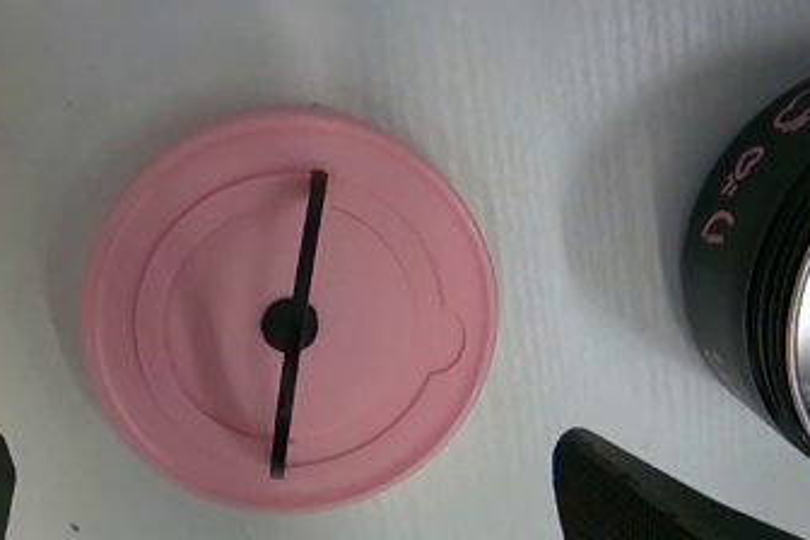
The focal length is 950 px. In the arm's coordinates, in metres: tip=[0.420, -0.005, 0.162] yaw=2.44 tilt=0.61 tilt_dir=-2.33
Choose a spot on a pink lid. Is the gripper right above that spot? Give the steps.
Pink lid: at (194, 266)
Spot straight below the gripper: (262, 280)
Gap right in the picture ≈ -0.019 m
Gap up in the picture ≈ 0.004 m
Picture right, in the arm's axes = (cos(yaw), sin(yaw)) = (cos(2.44), sin(2.44)) = (-0.764, 0.645)
Picture up, in the arm's axes = (-sin(yaw), cos(yaw)) = (-0.645, -0.764)
Move = gap right · picture right + gap up · picture up = -0.019 · (-0.764, 0.645) + 0.004 · (-0.645, -0.764) = (0.012, -0.015) m
New position = tip + move = (0.420, -0.005) + (0.012, -0.015) = (0.432, -0.020) m
Length of the move = √(0.012² + (-0.015)²) = 0.019 m
Lined up (within 0.02 m)? 0.019 < 0.02, so yes
